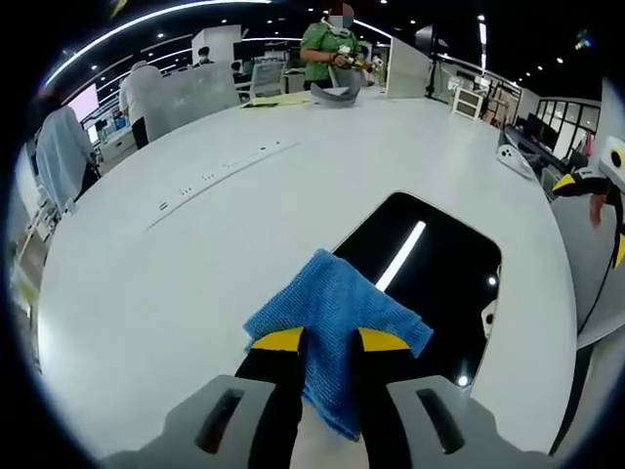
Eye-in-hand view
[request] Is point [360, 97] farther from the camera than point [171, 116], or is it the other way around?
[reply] Point [360, 97]
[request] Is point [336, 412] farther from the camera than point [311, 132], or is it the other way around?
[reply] Point [311, 132]
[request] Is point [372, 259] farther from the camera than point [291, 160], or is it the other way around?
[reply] Point [291, 160]
